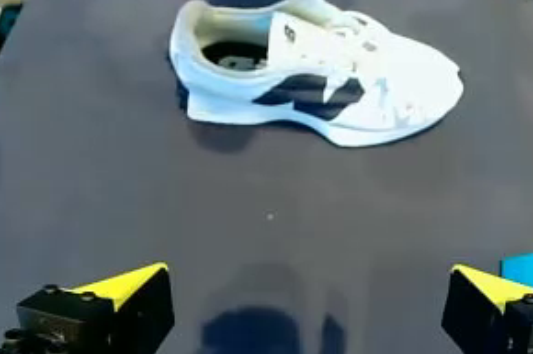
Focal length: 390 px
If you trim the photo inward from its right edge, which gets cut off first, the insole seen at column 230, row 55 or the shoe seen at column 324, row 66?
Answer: the shoe
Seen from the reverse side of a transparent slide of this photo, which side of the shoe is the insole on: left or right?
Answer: right
